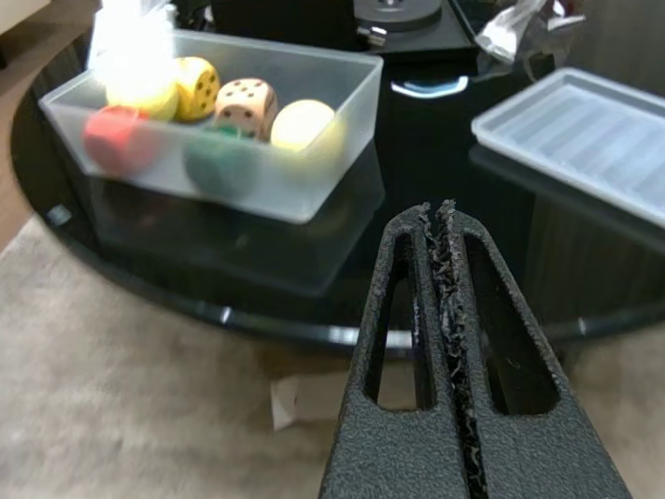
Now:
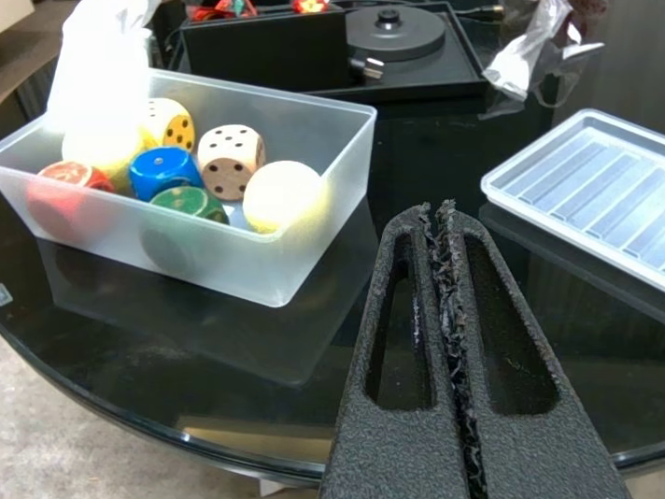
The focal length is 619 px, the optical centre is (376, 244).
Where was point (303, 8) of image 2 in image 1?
out of view
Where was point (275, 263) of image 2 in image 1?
[300, 185]
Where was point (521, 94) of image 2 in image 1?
[509, 58]
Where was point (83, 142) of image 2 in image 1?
[129, 88]
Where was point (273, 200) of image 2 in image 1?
[294, 132]
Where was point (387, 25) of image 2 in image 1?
[389, 0]
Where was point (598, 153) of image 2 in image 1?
[576, 105]
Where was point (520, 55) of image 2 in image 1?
[509, 25]
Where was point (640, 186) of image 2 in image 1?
[612, 130]
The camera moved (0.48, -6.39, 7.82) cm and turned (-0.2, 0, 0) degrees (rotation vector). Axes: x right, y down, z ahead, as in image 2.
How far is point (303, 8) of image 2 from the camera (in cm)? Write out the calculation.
Same point in image 1: out of view, so can't triangulate
Depth by eye ≈ 60.8 cm
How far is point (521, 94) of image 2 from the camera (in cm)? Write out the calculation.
Same point in image 1: (509, 58)
Lens distortion: small
Without the rotation = (509, 58) rotated by (0.2, 0, 0) degrees = (509, 56)
Parallax in y = 56 − 94 = -38 px
Pixels from centre = 56 − 244 = -188 px
Depth = (focal length × move down − pixels from centre × move ahead) / parallax = (619 × (-6.39) − (-188) × 7.82) / (-38) = (-3955.41 − (-1470.16)) / (-38) = -2485.25 / (-38) = 65.4 cm
